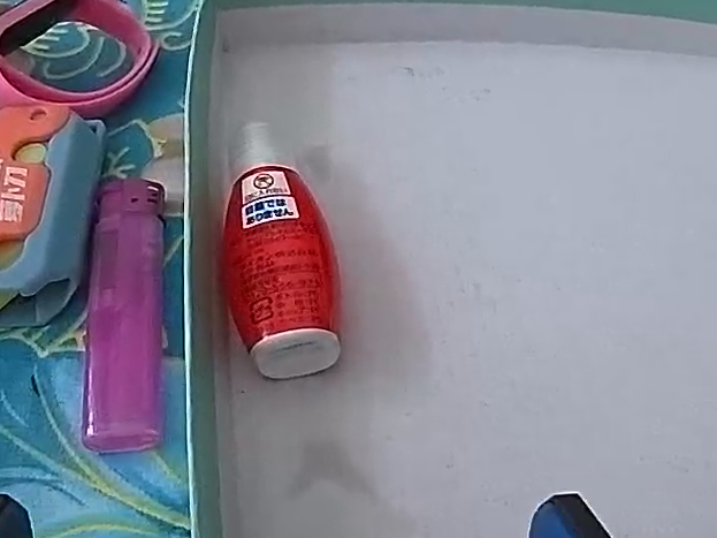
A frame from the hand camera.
Input: To give the red bottle at (275, 259) more sideways clearance from the purple lighter at (122, 317), which way should the red bottle at (275, 259) be slid in the image, left or right? Answer in JSON.
Output: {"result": "right"}
Input: Scanning the image column by column from right to left, which do you reach first, the purple lighter at (122, 317) or the red bottle at (275, 259)? Answer in JSON.
Output: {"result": "the red bottle"}
